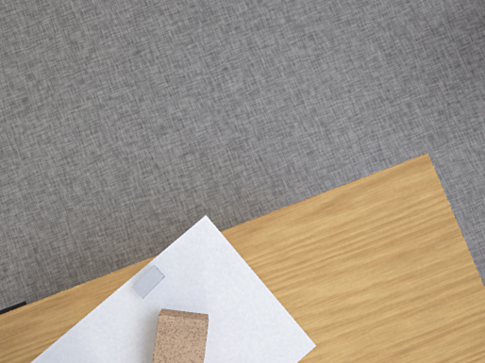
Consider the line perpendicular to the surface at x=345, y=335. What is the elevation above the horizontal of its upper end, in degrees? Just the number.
90
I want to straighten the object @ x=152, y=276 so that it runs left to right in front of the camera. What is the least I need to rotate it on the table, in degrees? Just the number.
46
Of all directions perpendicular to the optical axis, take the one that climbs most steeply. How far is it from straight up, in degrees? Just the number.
82
